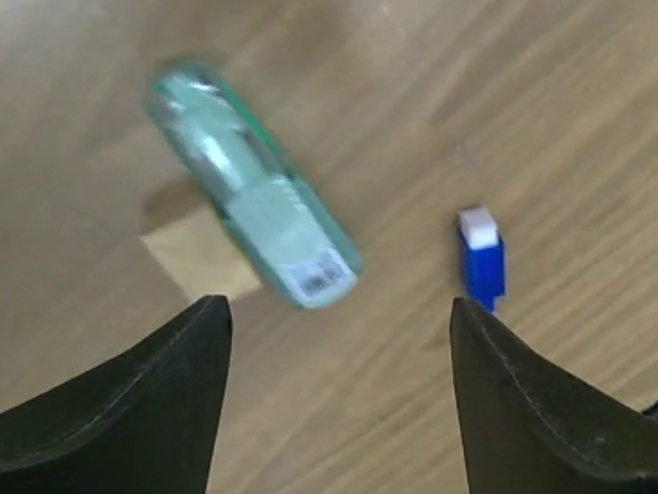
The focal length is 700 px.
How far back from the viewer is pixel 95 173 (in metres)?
0.197

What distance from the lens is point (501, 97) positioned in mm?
199

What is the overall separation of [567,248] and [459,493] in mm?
138

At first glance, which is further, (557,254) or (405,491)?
(405,491)

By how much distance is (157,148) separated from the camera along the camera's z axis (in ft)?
0.640

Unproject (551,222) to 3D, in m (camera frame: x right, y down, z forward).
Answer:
(0.075, -0.008, 0.230)

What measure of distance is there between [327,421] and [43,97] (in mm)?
158

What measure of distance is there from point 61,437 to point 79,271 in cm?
14.7

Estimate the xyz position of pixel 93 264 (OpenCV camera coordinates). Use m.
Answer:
(-0.071, 0.005, 0.215)

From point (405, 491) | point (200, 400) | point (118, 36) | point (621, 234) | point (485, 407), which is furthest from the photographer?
point (405, 491)

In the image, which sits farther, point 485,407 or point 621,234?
point 621,234

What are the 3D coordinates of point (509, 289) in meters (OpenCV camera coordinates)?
(0.064, 0.015, 0.245)

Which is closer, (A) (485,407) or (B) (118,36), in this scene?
(A) (485,407)

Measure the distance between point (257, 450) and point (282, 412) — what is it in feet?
0.075

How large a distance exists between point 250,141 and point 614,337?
6.65 inches

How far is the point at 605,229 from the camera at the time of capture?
0.235 metres

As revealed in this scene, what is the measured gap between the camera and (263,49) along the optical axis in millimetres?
182

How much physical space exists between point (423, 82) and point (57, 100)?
9.7cm

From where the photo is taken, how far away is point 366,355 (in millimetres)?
255

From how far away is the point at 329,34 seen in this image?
7.15 inches

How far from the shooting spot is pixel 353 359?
0.255 m

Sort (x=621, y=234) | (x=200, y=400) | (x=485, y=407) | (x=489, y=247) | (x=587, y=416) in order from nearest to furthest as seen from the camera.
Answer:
(x=587, y=416) → (x=485, y=407) → (x=200, y=400) → (x=489, y=247) → (x=621, y=234)

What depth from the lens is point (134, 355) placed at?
0.108 metres
